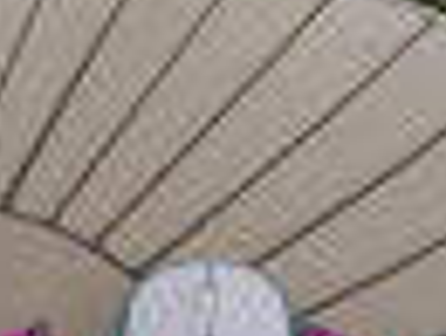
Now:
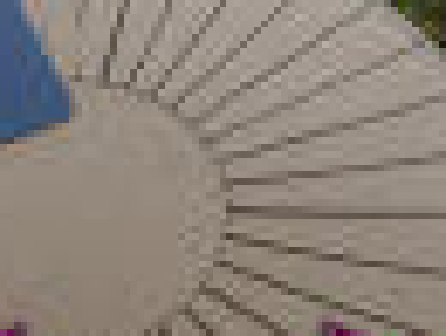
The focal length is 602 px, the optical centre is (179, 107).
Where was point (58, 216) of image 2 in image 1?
out of view
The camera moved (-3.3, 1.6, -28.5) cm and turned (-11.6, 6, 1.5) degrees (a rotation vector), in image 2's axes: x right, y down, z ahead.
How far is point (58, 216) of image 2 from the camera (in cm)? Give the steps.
Same point in image 1: out of view, so can't triangulate
Depth ≈ 44.3 cm
